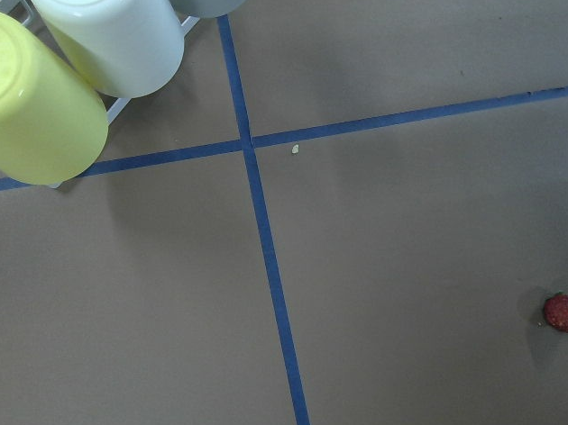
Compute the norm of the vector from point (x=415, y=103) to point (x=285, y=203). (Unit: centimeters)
About 14.9 cm
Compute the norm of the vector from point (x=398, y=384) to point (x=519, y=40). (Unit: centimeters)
About 33.3 cm
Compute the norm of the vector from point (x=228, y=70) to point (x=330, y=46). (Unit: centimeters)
About 9.3 cm
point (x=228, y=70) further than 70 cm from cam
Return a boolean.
False
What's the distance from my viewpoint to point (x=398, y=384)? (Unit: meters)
About 0.335 m
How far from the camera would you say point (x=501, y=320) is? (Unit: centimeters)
About 35.1 cm
